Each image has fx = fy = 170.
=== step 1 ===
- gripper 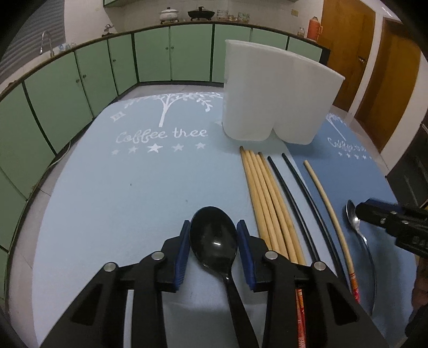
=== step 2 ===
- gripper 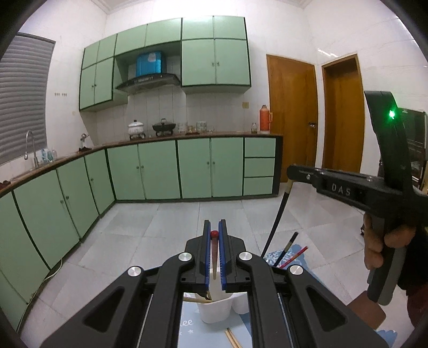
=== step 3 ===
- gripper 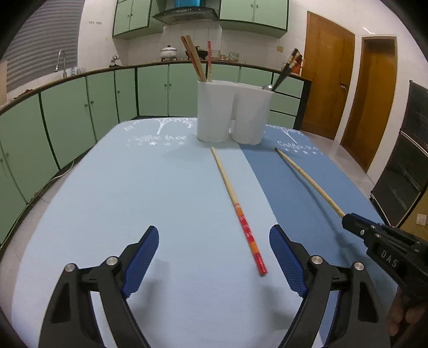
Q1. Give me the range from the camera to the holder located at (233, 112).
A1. I'd say 11.9 in.

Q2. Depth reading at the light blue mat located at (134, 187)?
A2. About 8.1 in.

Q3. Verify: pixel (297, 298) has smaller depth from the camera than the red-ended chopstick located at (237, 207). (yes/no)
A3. yes

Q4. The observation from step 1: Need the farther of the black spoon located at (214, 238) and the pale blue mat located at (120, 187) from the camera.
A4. The pale blue mat lies farther out.

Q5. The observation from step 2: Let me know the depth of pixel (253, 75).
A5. Pixel (253, 75) sits about 76.2 in away.

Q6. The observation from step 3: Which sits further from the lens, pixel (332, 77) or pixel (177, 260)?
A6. It's pixel (332, 77).

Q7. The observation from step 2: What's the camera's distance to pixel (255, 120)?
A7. The camera is 85.5 in from pixel (255, 120).

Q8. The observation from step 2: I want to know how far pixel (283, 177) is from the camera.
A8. I'd estimate 98.3 in.

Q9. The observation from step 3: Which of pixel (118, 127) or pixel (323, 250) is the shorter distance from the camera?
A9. Closer: pixel (323, 250)

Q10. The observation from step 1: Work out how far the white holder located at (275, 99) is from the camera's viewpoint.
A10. Depth: 6.3 in.

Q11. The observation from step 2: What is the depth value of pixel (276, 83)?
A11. Pixel (276, 83) sits about 77.6 in away.

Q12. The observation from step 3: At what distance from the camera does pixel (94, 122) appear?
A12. Around 46.9 in.

